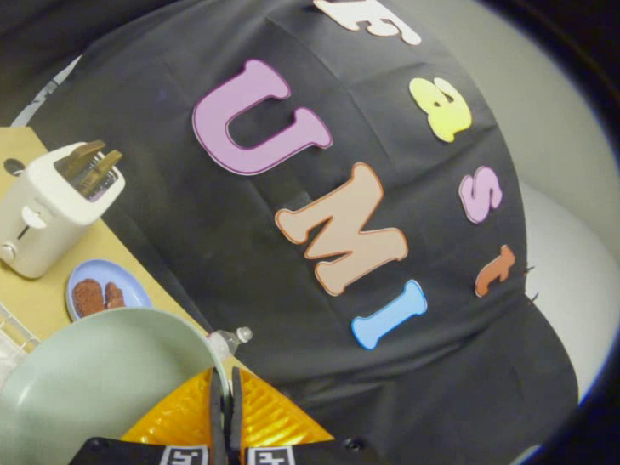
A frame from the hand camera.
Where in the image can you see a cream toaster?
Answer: (46, 212)
